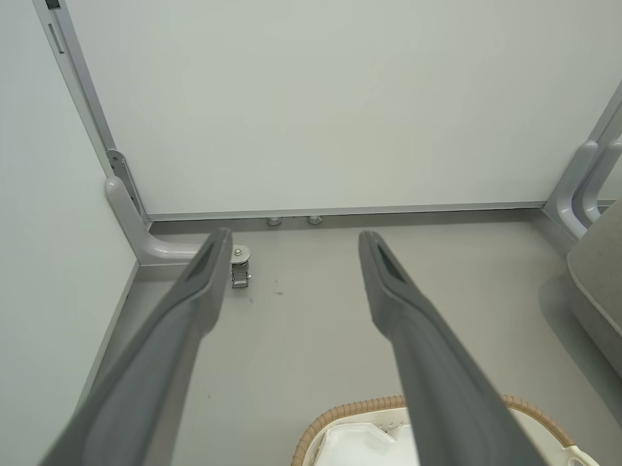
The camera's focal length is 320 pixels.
What's the range from the camera to the surface at column 26, row 281 (cm)? Round it. Number only. Answer: 30
So how far is the surface at column 278, row 102 from the surface at column 120, row 327 (cm)? Round it. Number only. Answer: 50
quick check: the surface at column 543, row 192 or the surface at column 67, row 312 closer to cam? Answer: surface at column 67, row 312
How far away does the surface at column 537, row 282 sit from the point where this was shot (cm)? Round it. Number only. Answer: 69
Estimate how far from the lens the surface at column 109, row 181 is. Report lengths in cm. Round it. Number only. Answer: 46
